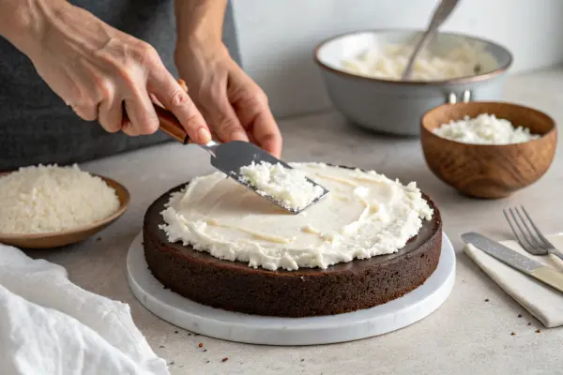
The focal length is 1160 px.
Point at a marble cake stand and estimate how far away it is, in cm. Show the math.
Pixel: (290, 327)
Endpoints: (138, 299), (433, 310)
Size in the image = sqrt((433 - 138)**2 + (310 - 299)**2) = 295 px
True size ~ 23.4 cm
Distance from the camera = focal length * true size / size in the image = 1160 * 23.4 / 295 = 92.0 cm
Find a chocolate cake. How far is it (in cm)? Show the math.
Pixel: (283, 282)
Endpoints: (151, 271), (427, 277)
Size in the image = sqrt((427 - 151)**2 + (277 - 271)**2) = 276 px
True size ~ 21.9 cm
Distance from the camera = focal length * true size / size in the image = 1160 * 21.9 / 276 = 92.0 cm
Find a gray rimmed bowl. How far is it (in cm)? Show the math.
Pixel: (399, 94)
Endpoints: (326, 82), (504, 79)
Size in the image = sqrt((504 - 326)**2 + (82 - 79)**2) = 178 px
True size ~ 19.7 cm
Distance from the camera = focal length * true size / size in the image = 1160 * 19.7 / 178 = 128.4 cm
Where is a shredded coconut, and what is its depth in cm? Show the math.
Pixel: (423, 62)
Endpoints: (342, 64), (494, 62)
Size in the image = sqrt((494 - 342)**2 + (64 - 62)**2) = 152 px
True size ~ 18.0 cm
Distance from the camera = focal length * true size / size in the image = 1160 * 18.0 / 152 = 137.4 cm
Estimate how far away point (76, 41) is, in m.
0.99
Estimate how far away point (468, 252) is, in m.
1.02
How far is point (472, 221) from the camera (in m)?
1.09
